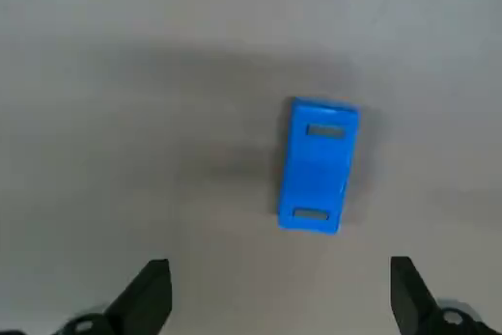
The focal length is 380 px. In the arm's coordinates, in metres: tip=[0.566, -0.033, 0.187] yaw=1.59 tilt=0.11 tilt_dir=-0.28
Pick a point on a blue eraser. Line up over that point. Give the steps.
Blue eraser: at (323, 126)
Going straight down, the gripper lands at: (299, 159)
Gap right in the picture ~ 0.019 m
Gap up in the picture ~ 0.026 m
Picture right, in the arm's axes = (cos(yaw), sin(yaw)) = (cos(1.59), sin(1.59)) = (-0.019, 1.000)
Picture up, in the arm's axes = (-sin(yaw), cos(yaw)) = (-1.000, -0.019)
Move = gap right * picture right + gap up * picture up = 0.019 * (-0.019, 1.000) + 0.026 * (-1.000, -0.019) = (-0.026, 0.019) m
Goal = tip + move = (0.566, -0.033) + (-0.026, 0.019) = (0.540, -0.014) m
Distance to move = sqrt((-0.026)**2 + 0.019**2) = 0.032 m
Lined up before the move (within 0.02 m)? 0.032 >= 0.02, so no
